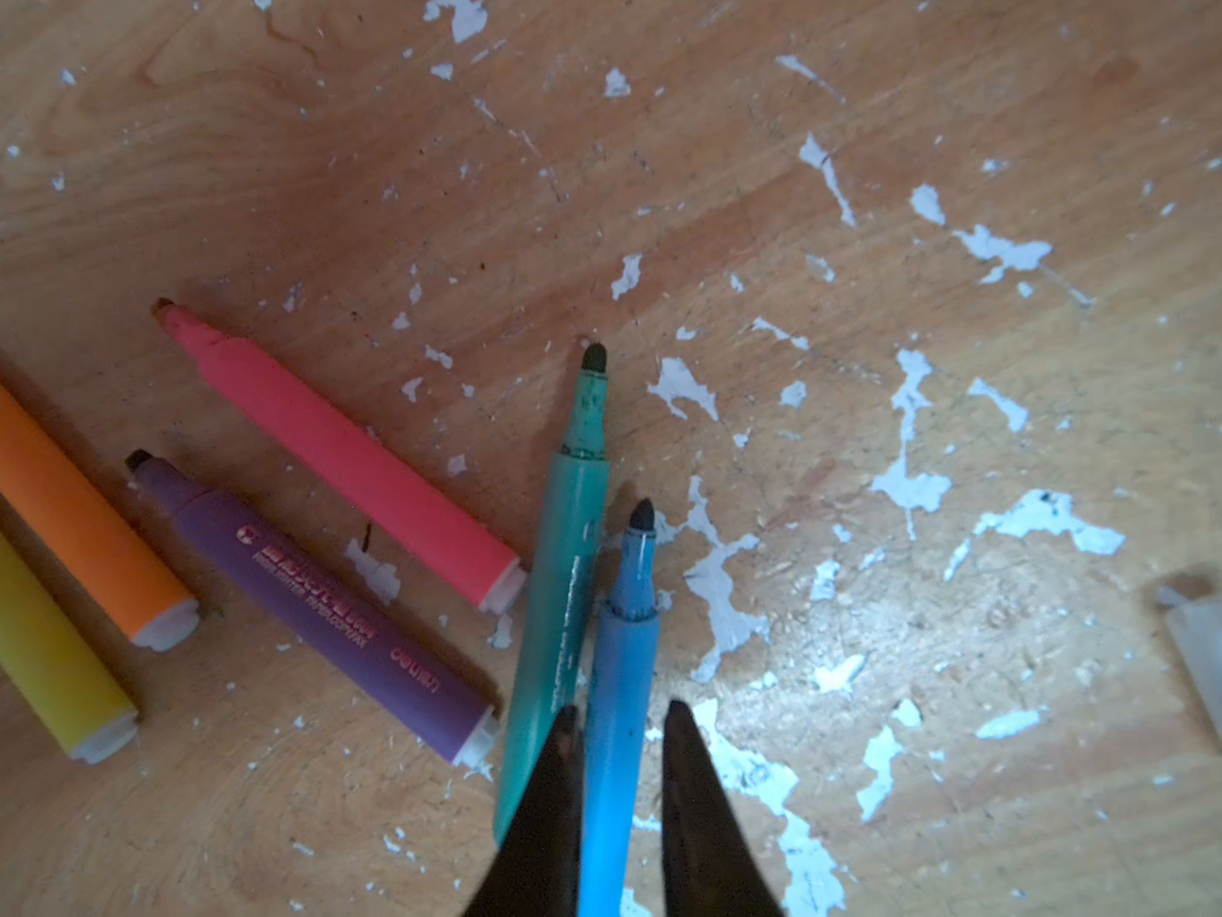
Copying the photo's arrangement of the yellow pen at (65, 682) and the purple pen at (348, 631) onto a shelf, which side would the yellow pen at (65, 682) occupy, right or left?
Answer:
left
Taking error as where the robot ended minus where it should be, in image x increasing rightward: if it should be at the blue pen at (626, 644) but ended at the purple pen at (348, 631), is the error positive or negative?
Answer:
negative
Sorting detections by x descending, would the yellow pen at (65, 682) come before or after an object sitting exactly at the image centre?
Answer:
after
